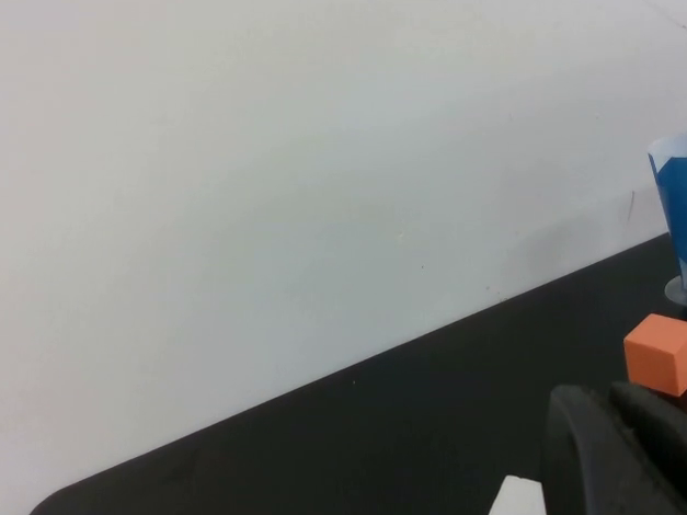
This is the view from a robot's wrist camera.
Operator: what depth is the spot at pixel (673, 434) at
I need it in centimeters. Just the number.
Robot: 9
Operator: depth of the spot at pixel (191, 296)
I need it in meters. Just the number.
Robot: 0.56
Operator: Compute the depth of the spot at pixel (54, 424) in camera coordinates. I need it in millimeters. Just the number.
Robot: 551
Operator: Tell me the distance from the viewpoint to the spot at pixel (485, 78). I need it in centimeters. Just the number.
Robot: 58
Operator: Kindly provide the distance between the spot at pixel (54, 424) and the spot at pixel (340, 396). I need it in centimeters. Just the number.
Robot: 24
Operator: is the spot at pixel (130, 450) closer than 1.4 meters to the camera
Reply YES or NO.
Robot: YES
